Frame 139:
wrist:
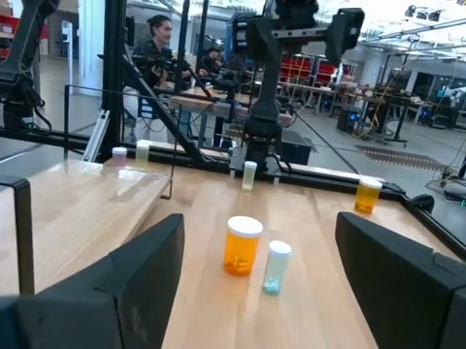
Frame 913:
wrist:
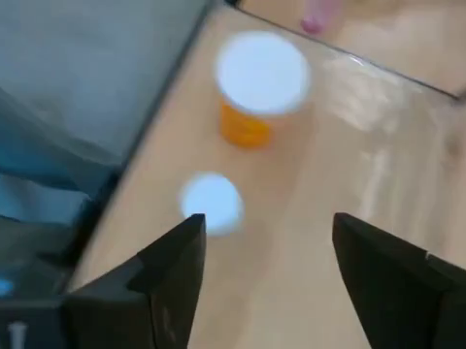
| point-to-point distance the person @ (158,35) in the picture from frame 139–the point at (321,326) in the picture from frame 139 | 282.7 cm. |
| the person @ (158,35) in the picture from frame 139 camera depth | 270.2 cm. |
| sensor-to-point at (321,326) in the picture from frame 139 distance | 34.2 cm. |
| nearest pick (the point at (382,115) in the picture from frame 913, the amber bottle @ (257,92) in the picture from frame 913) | The amber bottle @ (257,92) in the picture from frame 913. |
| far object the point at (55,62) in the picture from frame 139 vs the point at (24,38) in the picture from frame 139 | The point at (55,62) in the picture from frame 139. |
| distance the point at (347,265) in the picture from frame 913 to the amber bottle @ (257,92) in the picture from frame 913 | 9.1 cm. |
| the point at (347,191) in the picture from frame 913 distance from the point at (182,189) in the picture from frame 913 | 11.1 cm. |
